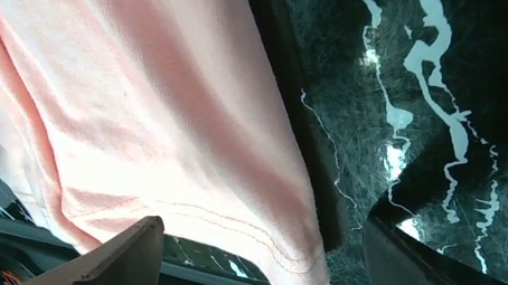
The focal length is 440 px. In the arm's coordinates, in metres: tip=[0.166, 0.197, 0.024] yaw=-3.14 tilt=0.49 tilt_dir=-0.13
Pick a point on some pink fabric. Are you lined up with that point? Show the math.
Pink fabric: pixel (85, 41)
Where the gripper would land: (262, 227)
Offset right in the picture ~ -0.065 m
Offset up in the picture ~ 0.051 m
Picture right, in the arm's axes = (cos(yaw), sin(yaw)) = (cos(-3.14), sin(-3.14)) = (-1.000, -0.002)
Picture up, in the arm's axes = (-sin(yaw), cos(yaw)) = (0.002, -1.000)
Move = offset right * picture right + offset up * picture up = -0.065 * (-1.000, -0.002) + 0.051 * (0.002, -1.000) = (0.065, -0.051) m
Goal = tip + move = (0.166, 0.197) + (0.065, -0.051) = (0.231, 0.146) m
Length of the move = sqrt(0.065**2 + (-0.051)**2) = 0.083 m
Lined up (within 0.02 m)? 0.083 >= 0.02, so no
